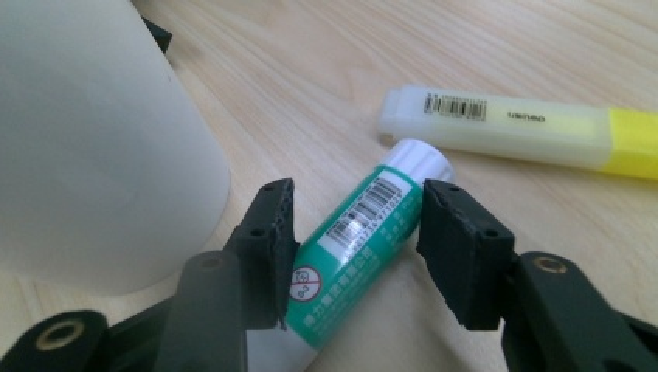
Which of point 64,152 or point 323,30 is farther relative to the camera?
point 323,30

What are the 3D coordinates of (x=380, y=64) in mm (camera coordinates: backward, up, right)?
(-171, 61, 27)

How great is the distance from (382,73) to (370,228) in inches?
3.63

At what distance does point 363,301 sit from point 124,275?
81 mm

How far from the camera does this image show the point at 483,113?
12.8cm

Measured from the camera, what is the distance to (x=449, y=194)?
86 millimetres

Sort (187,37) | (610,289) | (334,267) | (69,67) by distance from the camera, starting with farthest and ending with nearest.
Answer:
(187,37)
(610,289)
(334,267)
(69,67)

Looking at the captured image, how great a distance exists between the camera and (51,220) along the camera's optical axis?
8.0 centimetres

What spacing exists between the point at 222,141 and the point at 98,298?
8.0cm

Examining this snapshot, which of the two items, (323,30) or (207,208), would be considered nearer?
(207,208)

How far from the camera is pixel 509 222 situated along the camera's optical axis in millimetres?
122

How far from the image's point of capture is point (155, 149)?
0.094m

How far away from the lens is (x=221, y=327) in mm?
50

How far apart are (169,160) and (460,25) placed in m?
0.162

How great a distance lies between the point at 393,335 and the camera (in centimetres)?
10.8

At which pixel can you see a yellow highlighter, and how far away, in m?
(519, 129), 0.124 m

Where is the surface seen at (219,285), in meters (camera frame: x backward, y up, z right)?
(-0.059, -0.018, -0.019)

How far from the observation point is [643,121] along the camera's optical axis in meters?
0.118

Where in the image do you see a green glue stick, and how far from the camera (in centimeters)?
(360, 239), 10.5 centimeters
